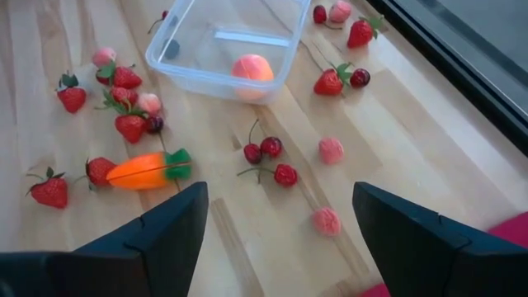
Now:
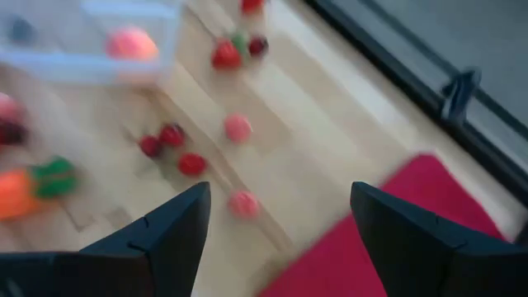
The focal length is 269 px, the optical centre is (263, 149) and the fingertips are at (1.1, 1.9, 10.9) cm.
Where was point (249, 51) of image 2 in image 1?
[350, 83]
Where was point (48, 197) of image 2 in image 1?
[169, 179]
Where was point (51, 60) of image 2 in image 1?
[188, 73]
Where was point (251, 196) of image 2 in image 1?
[334, 215]
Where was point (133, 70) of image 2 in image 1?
[248, 89]
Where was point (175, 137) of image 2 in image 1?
[274, 149]
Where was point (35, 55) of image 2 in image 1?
[178, 68]
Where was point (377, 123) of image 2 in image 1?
[478, 170]
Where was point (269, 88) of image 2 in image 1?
[365, 119]
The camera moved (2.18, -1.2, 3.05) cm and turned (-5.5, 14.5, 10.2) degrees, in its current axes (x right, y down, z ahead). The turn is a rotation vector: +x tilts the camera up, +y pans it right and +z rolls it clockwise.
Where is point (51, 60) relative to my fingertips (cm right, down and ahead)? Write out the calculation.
Same point in image 1: (188, 73)
Lens distortion: small, but the point shifts too little to triangulate reliably
Estimated depth: about 23.1 cm
Right of the camera: about -18.4 cm
Down from the camera: about -7.7 cm
From the fingertips = (right, down, depth) - fingertips = (-18.4, -7.7, 23.1) - (1.1, 1.9, 10.9) = (-19.5, -9.6, 12.2) cm
If I closed now, would that point be between the fingertips? no
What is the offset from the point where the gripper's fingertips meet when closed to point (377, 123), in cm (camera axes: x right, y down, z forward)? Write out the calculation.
Same point in image 1: (478, 170)
Lens distortion: small
Corrected for the turn = (478, 170) rotated by (5.5, -14.5, -10.2) degrees = (382, 116)
Parallax in y = 116 - 123 = -7 px, too small to triangulate
Estimated depth: about 30.6 cm
Right of the camera = (x - centre x) * depth / focal length = (377 - 263) * 30.6 / 269 = 13.0 cm
Down from the camera = (y - centre y) * depth / focal length = (123 - 149) * 30.6 / 269 = -3.0 cm
From the fingertips = (right, down, depth) - fingertips = (13.0, -3.0, 30.6) - (1.1, 1.9, 10.9) = (11.9, -4.9, 19.7) cm
If I closed now, would that point be between the fingertips? no
